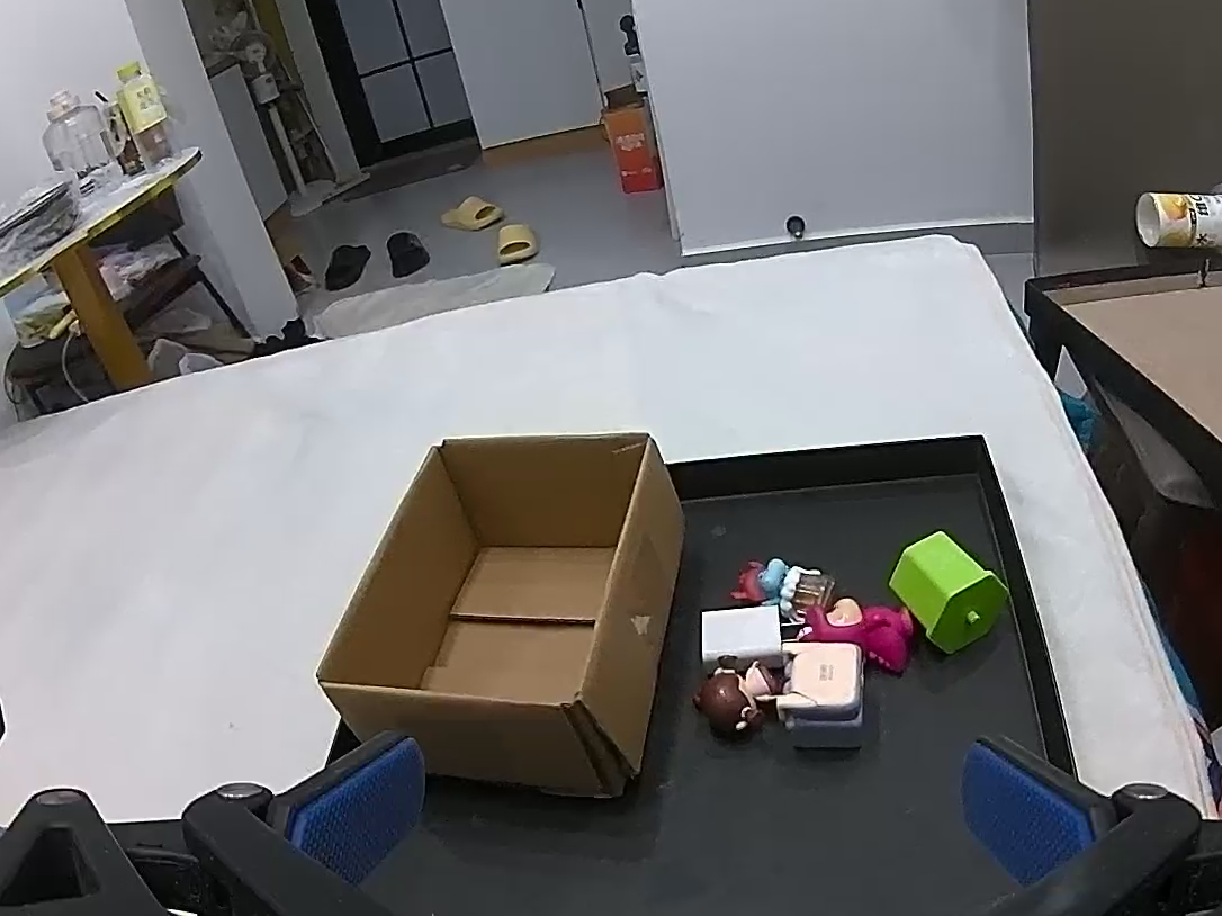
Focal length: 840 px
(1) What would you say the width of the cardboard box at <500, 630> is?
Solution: around 17.6 cm
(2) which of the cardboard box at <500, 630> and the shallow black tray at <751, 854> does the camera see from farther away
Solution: the cardboard box
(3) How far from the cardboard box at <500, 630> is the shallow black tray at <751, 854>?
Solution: around 21.9 cm
